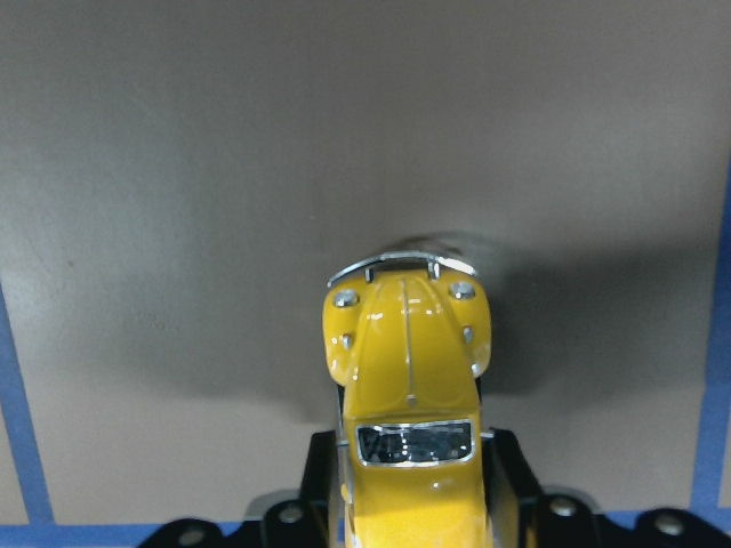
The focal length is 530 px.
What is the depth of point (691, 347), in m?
0.175
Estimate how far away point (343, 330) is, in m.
0.145
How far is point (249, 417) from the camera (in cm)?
18.5
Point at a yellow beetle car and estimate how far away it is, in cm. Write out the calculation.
Location: (407, 313)
Edges: (341, 400), (479, 399)
Apparent size = √((479 - 341)² + (400 - 399)²) = 138 px
Actual size ≈ 3.6 cm
Depth = focal length × actual size / apparent size = 530 × 3.6 / 138 = 13.8 cm
